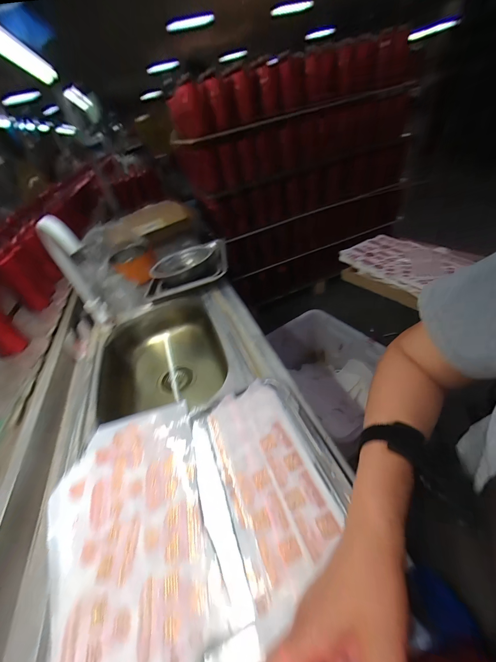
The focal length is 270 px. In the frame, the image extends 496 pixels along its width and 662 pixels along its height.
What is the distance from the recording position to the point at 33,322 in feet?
2.90

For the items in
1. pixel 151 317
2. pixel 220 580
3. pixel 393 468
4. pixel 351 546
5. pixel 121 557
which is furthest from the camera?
pixel 151 317

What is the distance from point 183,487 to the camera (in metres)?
0.39

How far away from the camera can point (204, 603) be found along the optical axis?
11.35 inches

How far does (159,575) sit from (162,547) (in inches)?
1.08

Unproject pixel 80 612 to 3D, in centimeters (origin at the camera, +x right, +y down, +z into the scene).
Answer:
(-19.1, 32.0, 30.5)

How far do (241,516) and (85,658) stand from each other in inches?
7.82

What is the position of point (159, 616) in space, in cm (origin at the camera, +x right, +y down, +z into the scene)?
(-9.5, 30.6, 28.7)

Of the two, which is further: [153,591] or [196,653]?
[153,591]

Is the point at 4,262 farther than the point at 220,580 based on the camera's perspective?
Yes

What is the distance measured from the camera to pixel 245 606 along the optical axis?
27.3 centimetres

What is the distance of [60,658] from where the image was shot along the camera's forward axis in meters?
0.28

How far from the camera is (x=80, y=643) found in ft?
0.94

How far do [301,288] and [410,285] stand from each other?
2.937 feet

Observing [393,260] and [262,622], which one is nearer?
[262,622]

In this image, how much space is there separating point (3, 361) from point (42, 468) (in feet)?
1.33

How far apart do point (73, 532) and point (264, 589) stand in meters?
0.27

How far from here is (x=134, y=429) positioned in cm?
45.5

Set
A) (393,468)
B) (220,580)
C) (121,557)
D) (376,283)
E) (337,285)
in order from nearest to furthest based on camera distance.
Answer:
(393,468)
(220,580)
(121,557)
(376,283)
(337,285)

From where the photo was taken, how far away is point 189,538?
1.130ft

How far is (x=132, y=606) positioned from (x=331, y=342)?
44.26 inches

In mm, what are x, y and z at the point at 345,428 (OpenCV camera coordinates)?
(402, 398, 1097)

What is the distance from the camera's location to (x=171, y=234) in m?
1.31
